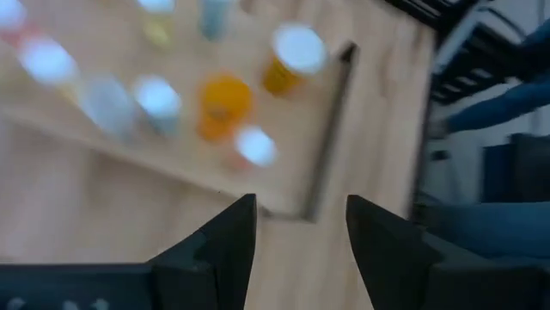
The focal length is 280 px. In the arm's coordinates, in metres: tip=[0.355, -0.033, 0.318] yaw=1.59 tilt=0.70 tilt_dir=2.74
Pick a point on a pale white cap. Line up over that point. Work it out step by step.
Pale white cap: pixel (254, 145)
Going straight down, the gripper lands at: (213, 229)
Offset right in the image ~ 0.005 m
Offset up in the image ~ 0.058 m
Image right, in the arm's axes = (cos(yaw), sin(yaw)) = (cos(1.59), sin(1.59)) = (-0.019, 1.000)
Image up, in the arm's axes = (-sin(yaw), cos(yaw)) = (-1.000, -0.019)
Move = offset right * image right + offset up * image up = 0.005 * (-0.019, 1.000) + 0.058 * (-1.000, -0.019) = (-0.058, 0.004) m
Goal = tip + move = (0.355, -0.033) + (-0.058, 0.004) = (0.297, -0.029) m
Length of the move = sqrt((-0.058)**2 + 0.004**2) = 0.058 m
Already lined up (within 0.02 m)? 0.058 >= 0.02, so no
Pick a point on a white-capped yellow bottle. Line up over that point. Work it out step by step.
White-capped yellow bottle: pixel (157, 26)
Going straight down, the gripper lands at: (213, 229)
Offset right in the image ~ -0.084 m
Offset up in the image ~ 0.189 m
Image right, in the arm's axes = (cos(yaw), sin(yaw)) = (cos(1.59), sin(1.59)) = (-0.019, 1.000)
Image up, in the arm's axes = (-sin(yaw), cos(yaw)) = (-1.000, -0.019)
Move = offset right * image right + offset up * image up = -0.084 * (-0.019, 1.000) + 0.189 * (-1.000, -0.019) = (-0.187, -0.088) m
Goal = tip + move = (0.355, -0.033) + (-0.187, -0.088) = (0.168, -0.121) m
Length of the move = sqrt((-0.187)**2 + (-0.088)**2) = 0.207 m
Already lined up (within 0.02 m)? 0.207 >= 0.02, so no
